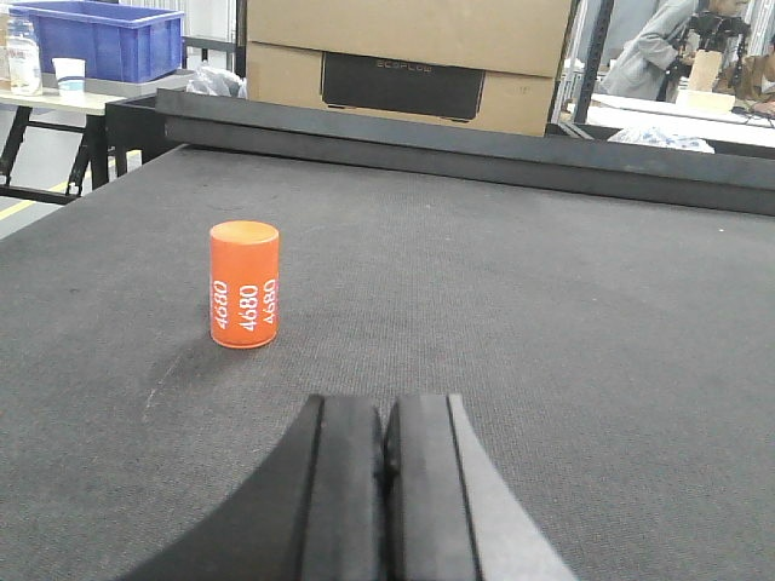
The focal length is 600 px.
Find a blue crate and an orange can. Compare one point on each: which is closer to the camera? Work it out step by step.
Blue crate: pixel (98, 36), depth ≈ 150.4 cm
Orange can: pixel (244, 285), depth ≈ 39.8 cm
Depths: 39.8 < 150.4
Closer: orange can
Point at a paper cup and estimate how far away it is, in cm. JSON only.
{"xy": [68, 75], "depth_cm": 145.5}
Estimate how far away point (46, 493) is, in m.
0.29
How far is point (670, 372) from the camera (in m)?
0.45
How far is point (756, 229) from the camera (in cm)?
83.9
